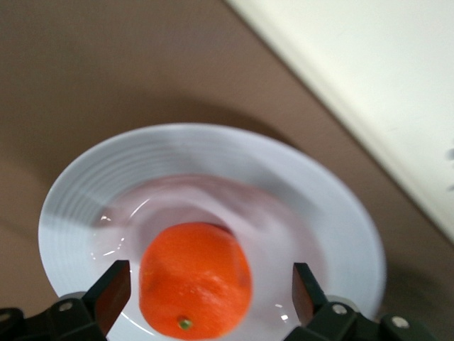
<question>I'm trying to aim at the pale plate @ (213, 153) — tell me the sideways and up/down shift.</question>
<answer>right: 0.002m and up: 0.074m</answer>
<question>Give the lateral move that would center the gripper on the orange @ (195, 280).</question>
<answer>left: 0.008m</answer>
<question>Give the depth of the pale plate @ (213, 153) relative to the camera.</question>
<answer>0.142m</answer>
